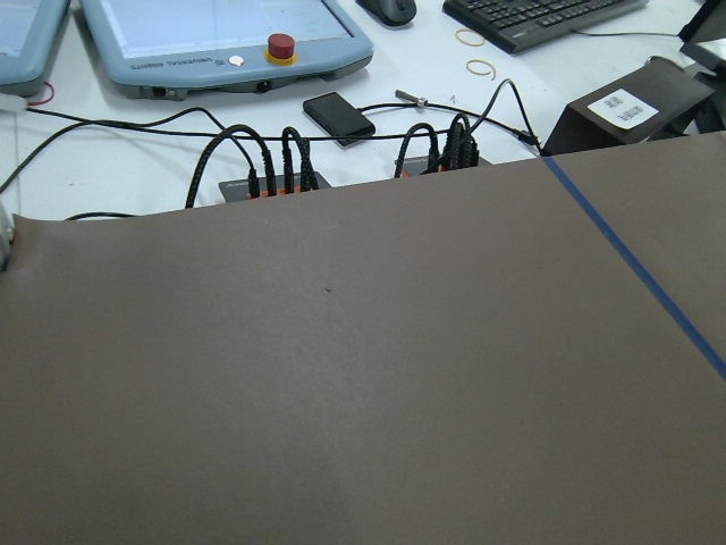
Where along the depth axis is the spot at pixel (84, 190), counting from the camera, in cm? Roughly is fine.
Close to 45 cm.

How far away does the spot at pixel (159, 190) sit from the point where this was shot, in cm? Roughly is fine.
It's 47 cm away.

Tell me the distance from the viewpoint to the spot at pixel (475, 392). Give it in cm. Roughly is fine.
I'd say 28 cm.

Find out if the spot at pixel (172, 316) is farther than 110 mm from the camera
Yes

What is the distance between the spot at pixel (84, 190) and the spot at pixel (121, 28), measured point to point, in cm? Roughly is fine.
Somewhere around 22 cm.

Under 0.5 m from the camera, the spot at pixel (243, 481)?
Yes

